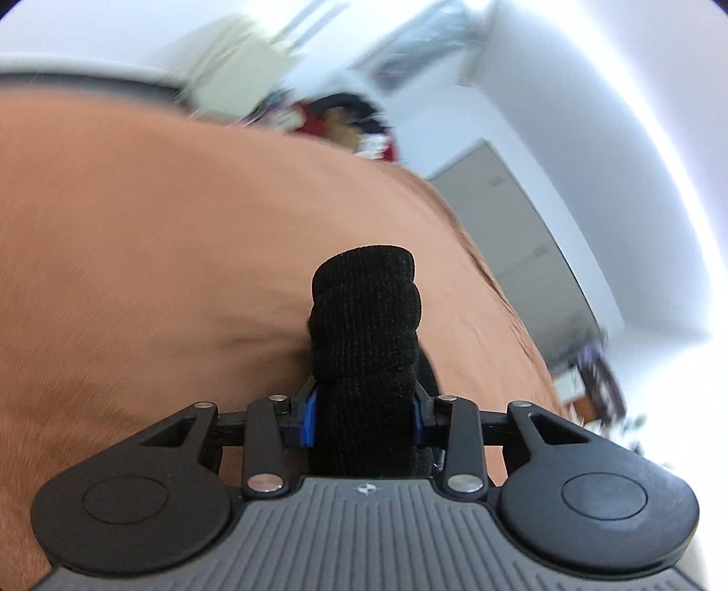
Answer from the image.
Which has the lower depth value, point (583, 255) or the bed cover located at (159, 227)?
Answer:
the bed cover located at (159, 227)
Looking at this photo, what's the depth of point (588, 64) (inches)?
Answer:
approx. 56.9in
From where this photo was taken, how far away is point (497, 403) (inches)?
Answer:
approx. 22.9in
